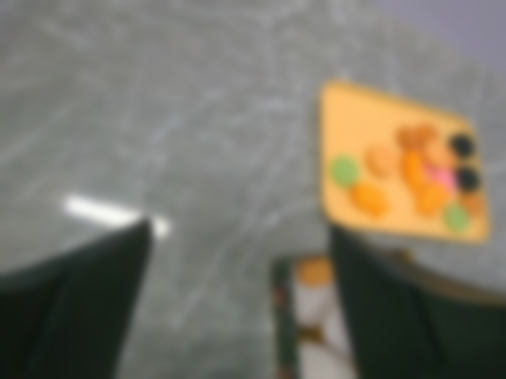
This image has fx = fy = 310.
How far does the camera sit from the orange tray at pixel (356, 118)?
469 mm
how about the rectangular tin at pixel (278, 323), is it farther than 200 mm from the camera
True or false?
True
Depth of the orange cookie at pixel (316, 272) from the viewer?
358 mm
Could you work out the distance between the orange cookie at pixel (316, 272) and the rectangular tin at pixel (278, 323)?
72 mm
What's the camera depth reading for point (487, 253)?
494 mm
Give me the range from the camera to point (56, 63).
344 mm
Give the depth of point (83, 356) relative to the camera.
90 mm
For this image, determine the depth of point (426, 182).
483 mm
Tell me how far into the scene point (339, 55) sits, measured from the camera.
494 mm
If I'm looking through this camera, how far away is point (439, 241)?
467 mm
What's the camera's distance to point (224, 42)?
426 mm
